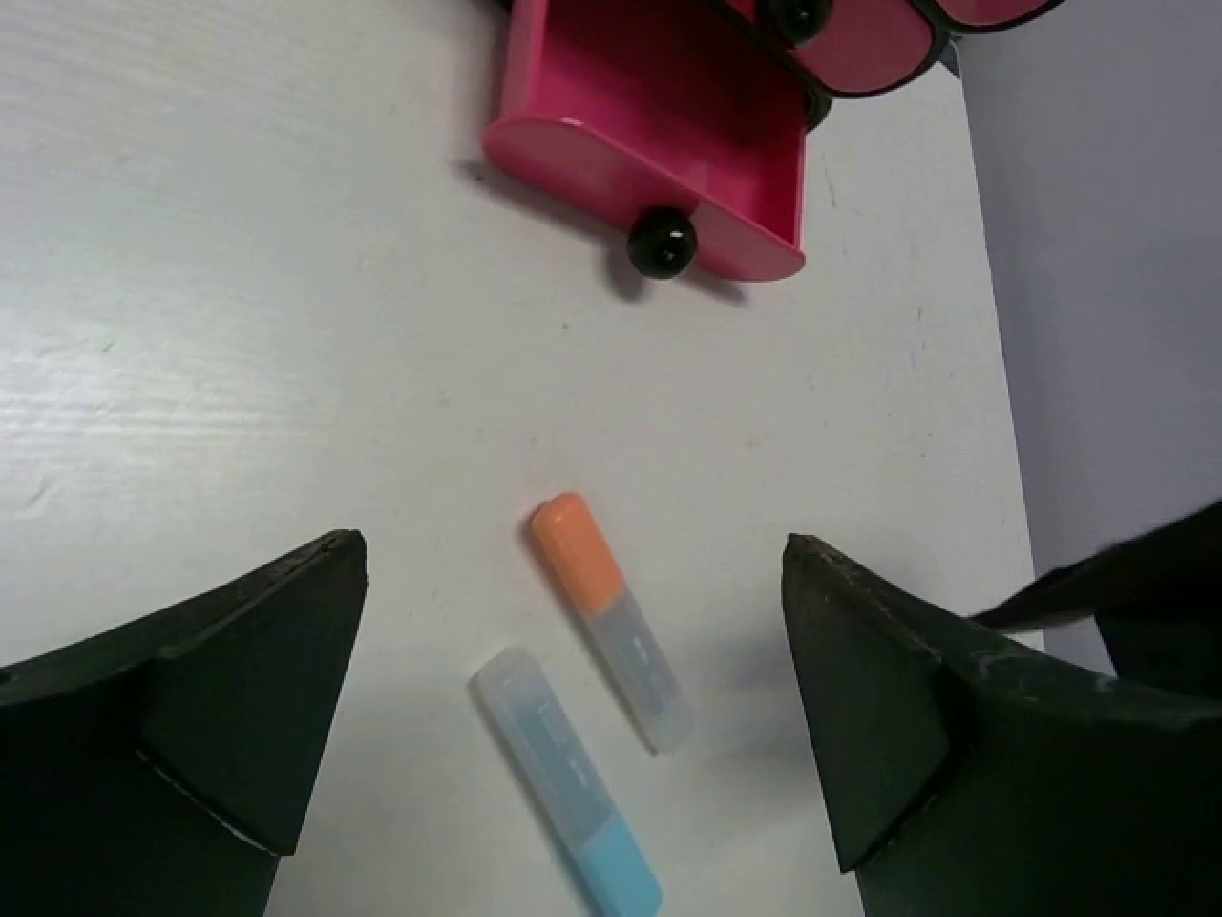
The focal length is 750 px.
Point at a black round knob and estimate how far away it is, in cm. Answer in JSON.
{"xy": [663, 234], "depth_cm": 31.7}
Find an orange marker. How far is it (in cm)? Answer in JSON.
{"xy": [579, 554], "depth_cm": 28.2}
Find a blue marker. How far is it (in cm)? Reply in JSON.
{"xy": [516, 692], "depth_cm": 26.1}
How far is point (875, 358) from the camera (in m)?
0.499
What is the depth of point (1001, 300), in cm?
71.6
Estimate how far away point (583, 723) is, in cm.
29.3
